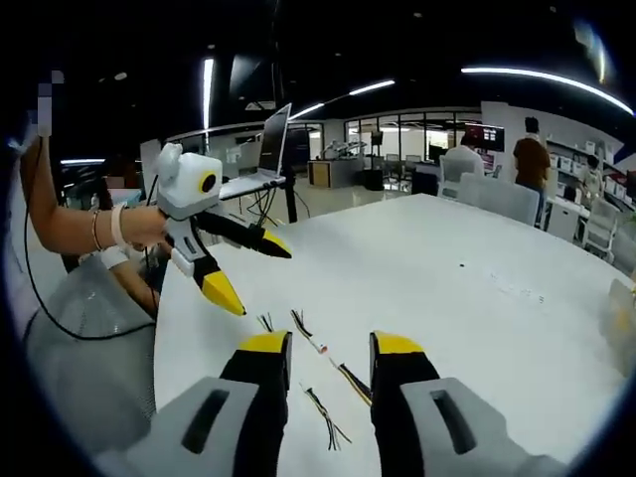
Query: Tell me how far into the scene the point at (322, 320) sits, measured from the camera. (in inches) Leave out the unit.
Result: 11.6
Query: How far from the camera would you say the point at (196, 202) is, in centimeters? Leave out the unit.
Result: 20.1
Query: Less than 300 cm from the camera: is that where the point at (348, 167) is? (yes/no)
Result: No.
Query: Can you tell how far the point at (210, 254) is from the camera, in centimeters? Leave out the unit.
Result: 21.0
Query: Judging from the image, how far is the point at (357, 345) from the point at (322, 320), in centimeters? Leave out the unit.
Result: 6.9
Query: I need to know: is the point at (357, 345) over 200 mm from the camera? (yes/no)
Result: Yes.
